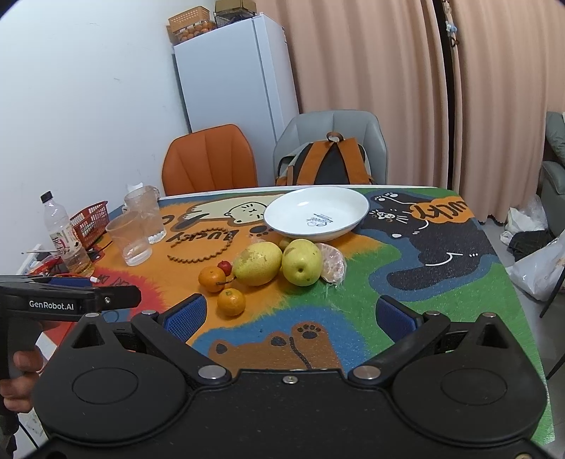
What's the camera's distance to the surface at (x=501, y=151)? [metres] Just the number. 1.31
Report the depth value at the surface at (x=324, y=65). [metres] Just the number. 1.42
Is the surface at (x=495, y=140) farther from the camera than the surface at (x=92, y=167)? Yes
